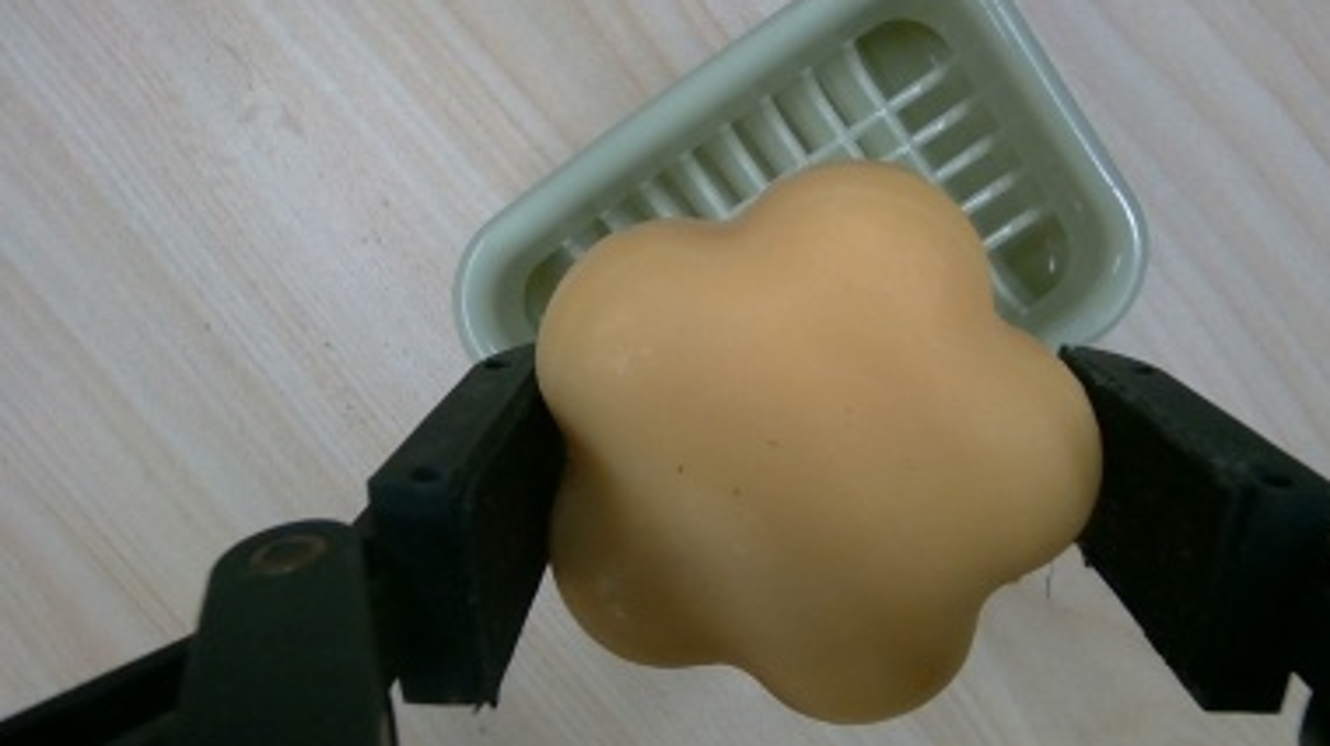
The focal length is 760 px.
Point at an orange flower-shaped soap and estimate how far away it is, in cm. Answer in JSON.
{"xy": [838, 460], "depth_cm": 6.8}
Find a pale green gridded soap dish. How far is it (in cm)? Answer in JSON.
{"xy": [894, 71], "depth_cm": 15.8}
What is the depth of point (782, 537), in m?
0.069
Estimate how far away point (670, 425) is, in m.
0.069
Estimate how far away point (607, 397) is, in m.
0.070
